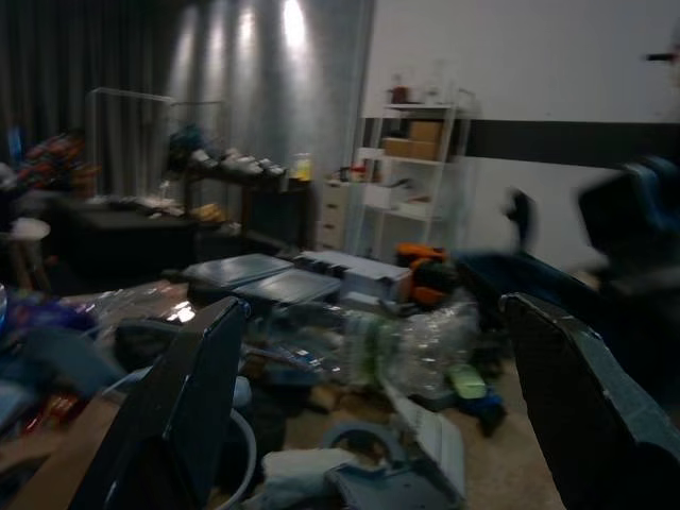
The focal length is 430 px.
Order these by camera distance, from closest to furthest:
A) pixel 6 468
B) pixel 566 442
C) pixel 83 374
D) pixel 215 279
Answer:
pixel 566 442
pixel 6 468
pixel 83 374
pixel 215 279

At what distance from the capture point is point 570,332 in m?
0.084

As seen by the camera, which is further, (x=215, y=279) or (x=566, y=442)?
(x=215, y=279)

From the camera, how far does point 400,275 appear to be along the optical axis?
70.0cm

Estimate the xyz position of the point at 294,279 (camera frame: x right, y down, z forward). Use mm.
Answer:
(-75, 38, 623)

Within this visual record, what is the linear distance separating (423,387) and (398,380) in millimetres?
24

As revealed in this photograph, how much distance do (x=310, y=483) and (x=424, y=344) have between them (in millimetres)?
174

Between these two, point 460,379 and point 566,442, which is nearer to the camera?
point 566,442

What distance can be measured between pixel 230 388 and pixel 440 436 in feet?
1.019

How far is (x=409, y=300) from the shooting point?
688mm

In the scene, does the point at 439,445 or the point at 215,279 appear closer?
the point at 439,445

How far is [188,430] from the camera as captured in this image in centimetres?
7.0

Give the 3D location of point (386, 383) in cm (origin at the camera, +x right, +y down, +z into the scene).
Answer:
(3.5, 11.6, 38.9)

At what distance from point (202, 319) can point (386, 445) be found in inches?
11.51

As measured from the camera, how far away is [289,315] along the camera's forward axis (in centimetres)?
48.2

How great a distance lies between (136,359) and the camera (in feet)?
1.240

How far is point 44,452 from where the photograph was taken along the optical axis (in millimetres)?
285

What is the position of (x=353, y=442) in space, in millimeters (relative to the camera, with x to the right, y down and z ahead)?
(5, 157, 359)

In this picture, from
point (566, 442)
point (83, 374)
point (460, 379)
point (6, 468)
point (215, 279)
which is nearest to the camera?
point (566, 442)

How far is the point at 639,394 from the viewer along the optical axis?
71 mm

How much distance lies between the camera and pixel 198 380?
7.7 centimetres

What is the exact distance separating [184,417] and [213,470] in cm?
1.5
